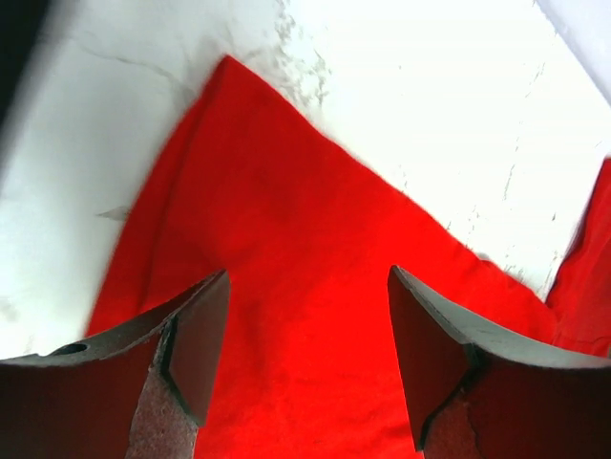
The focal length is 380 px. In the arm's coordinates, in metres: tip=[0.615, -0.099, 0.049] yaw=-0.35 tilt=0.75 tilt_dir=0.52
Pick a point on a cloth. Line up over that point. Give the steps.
Cloth: at (249, 195)
Going straight down, the gripper lands at: (277, 256)
Offset right in the image ~ -0.012 m
Offset up in the image ~ 0.031 m
Image right, in the arm's axes = (cos(yaw), sin(yaw)) = (cos(-0.35), sin(-0.35)) = (0.939, -0.343)
Image up, in the arm's axes = (-sin(yaw), cos(yaw)) = (0.343, 0.939)
Move = offset right * image right + offset up * image up = -0.012 * (0.939, -0.343) + 0.031 * (0.343, 0.939) = (-0.001, 0.033) m
Goal = tip + move = (0.615, -0.099) + (-0.001, 0.033) = (0.614, -0.066) m
Distance to move = sqrt((-0.001)**2 + 0.033**2) = 0.033 m
Lined up to begin with (within 0.02 m)? 0.033 >= 0.02, so no
